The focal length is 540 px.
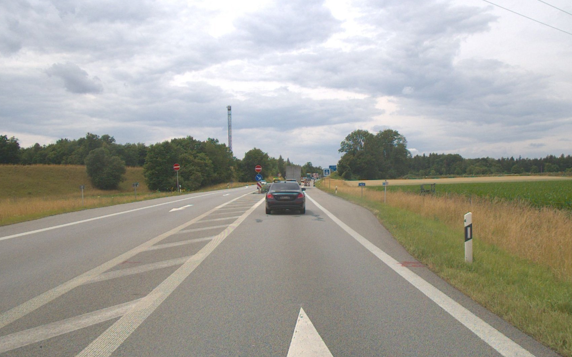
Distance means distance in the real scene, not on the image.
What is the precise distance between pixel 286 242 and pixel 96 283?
5922 millimetres

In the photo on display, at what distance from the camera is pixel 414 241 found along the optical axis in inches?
496

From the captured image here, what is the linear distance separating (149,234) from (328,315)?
10137mm

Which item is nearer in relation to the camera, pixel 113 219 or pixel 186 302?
pixel 186 302

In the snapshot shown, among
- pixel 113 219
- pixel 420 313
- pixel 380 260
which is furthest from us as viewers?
pixel 113 219

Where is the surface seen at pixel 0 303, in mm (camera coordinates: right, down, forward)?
(-3531, 1470, 6711)

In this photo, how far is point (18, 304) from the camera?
661cm

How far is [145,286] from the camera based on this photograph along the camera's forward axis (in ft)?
25.1

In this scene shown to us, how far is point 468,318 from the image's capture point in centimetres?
601

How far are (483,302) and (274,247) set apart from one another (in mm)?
6088

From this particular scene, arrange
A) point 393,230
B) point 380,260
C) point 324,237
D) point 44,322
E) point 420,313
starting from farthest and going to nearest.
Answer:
1. point 393,230
2. point 324,237
3. point 380,260
4. point 420,313
5. point 44,322

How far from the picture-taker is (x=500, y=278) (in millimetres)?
7468

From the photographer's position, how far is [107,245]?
41.3ft

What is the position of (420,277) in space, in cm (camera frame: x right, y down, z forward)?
(212, 149, 854)

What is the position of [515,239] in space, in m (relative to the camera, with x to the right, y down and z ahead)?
(6.12, 1.56, 14.38)

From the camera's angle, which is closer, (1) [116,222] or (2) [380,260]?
(2) [380,260]

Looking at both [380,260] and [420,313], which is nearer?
[420,313]

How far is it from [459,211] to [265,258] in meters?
13.7

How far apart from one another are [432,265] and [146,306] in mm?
5531

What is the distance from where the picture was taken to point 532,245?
42.3 feet

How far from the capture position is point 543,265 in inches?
427

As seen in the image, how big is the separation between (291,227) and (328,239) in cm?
356

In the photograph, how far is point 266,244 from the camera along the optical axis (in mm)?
12976
